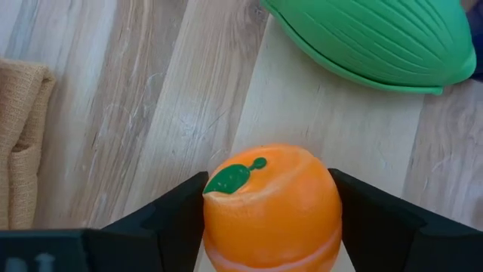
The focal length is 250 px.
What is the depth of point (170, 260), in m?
0.066
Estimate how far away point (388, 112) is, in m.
0.124
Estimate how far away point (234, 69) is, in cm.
12.7
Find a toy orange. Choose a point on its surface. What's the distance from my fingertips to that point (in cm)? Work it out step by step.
Where the fingertips would meet: at (266, 181), depth ≈ 11.0 cm
Toy orange: at (274, 208), depth ≈ 7.5 cm
Ahead = object depth - fingertip depth = 7.5 - 11.0 = -3.5 cm
Right of the fingertips ≈ -0.1 cm
Down from the fingertips ≈ 0.2 cm
Distance = √(ahead² + right² + down²) = √((-3.5)² + (-0.1)² + 0.2²) = 3.5 cm
